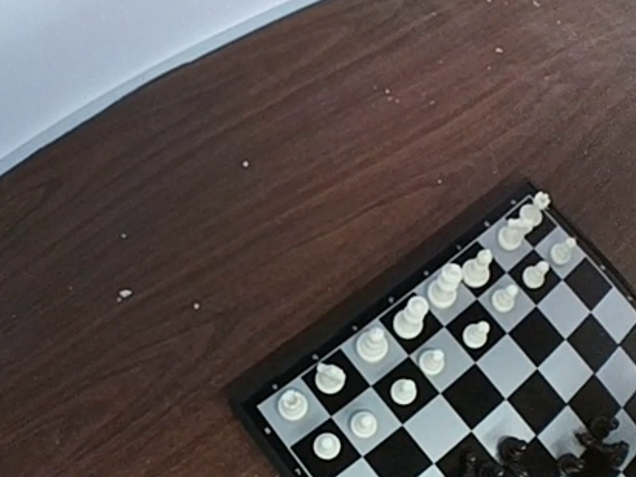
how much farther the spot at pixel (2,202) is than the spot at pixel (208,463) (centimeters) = 8.8
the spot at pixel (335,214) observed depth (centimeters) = 39.1
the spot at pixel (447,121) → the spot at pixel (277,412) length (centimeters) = 27.9
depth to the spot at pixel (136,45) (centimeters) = 44.8
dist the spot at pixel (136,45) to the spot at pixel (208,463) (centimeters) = 37.0
